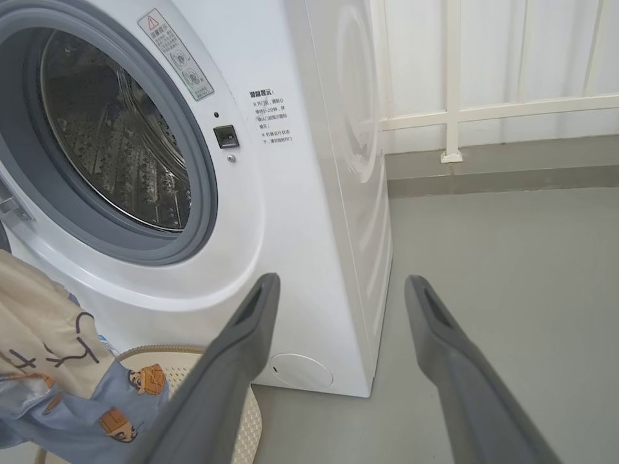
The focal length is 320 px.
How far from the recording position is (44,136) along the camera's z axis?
1.606 feet

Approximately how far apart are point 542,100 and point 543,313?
67.9 cm

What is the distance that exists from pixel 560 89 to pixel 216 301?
107.3 cm

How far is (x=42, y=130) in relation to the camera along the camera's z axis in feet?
1.591

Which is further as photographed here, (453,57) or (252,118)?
(453,57)

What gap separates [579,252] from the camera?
659 millimetres

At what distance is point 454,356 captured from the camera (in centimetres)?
6.8

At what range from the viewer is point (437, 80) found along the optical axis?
3.022 feet

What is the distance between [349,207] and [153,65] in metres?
0.250

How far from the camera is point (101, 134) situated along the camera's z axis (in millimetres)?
542

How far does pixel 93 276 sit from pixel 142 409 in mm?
279

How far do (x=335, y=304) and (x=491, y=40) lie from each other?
895 mm

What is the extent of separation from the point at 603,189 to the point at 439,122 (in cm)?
49.1

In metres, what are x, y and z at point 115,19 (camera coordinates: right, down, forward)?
(-0.177, -0.195, 0.294)

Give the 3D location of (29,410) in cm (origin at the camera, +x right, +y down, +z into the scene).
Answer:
(-24.1, 15.4, 28.0)

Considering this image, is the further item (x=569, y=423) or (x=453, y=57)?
(x=453, y=57)

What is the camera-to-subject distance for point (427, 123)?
98.1cm

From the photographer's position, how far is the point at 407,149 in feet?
3.661

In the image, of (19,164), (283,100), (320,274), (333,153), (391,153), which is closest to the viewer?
(283,100)

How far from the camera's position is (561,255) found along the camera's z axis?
0.666 metres

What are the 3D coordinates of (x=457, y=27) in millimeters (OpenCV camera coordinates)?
(392, -543, 802)

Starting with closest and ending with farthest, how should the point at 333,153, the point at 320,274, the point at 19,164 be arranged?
1. the point at 333,153
2. the point at 320,274
3. the point at 19,164

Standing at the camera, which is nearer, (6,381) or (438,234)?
(6,381)
